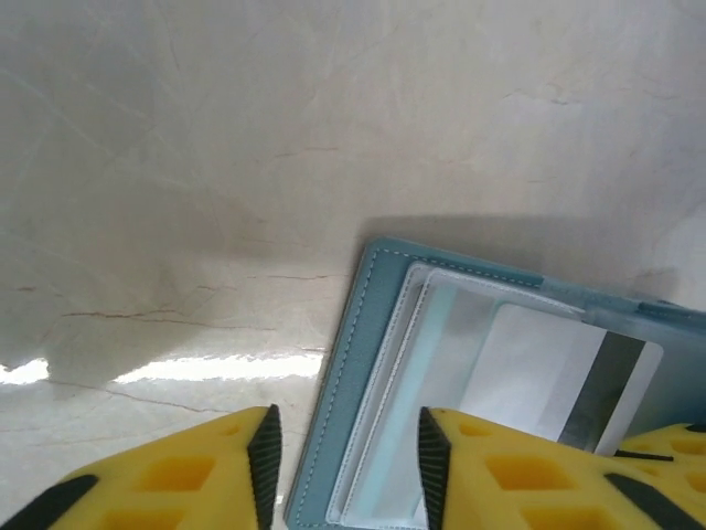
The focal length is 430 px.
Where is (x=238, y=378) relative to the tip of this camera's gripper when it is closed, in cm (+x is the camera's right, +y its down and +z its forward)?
(-3.0, -0.5, 2.5)

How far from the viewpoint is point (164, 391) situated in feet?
0.356

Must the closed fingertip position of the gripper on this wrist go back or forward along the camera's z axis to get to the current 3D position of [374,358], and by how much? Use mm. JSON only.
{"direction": "forward", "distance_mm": 35}

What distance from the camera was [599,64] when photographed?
15.1cm

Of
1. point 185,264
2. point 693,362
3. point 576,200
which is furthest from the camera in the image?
point 576,200

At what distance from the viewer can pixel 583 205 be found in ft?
0.566

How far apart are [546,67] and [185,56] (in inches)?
4.40

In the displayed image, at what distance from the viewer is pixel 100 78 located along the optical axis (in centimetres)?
8.2

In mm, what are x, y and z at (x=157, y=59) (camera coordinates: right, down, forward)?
(-38, -41, 85)

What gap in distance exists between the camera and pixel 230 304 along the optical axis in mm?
110

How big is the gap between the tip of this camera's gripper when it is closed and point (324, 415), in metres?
0.043

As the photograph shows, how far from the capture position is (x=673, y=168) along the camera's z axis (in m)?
0.198

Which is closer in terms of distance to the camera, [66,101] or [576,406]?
[66,101]

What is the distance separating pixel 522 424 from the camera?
0.457ft

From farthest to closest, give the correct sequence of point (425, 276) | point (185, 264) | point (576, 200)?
point (576, 200), point (425, 276), point (185, 264)

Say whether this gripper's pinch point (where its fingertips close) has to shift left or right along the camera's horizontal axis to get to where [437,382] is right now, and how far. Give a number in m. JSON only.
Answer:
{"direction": "right", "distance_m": 0.027}

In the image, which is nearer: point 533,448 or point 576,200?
point 533,448

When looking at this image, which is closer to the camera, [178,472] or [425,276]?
[178,472]

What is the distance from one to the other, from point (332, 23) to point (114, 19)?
0.151 ft

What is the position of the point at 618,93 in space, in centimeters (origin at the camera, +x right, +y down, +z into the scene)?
(10.2, -6.5, 16.1)

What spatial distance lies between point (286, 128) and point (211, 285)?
0.137 feet

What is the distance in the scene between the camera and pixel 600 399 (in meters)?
0.135

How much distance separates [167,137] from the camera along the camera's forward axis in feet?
0.297

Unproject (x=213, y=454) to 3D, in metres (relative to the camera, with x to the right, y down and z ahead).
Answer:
(-0.021, 0.030, 0.069)

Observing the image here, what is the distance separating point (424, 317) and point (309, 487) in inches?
2.65

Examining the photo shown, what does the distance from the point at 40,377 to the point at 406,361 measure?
91mm
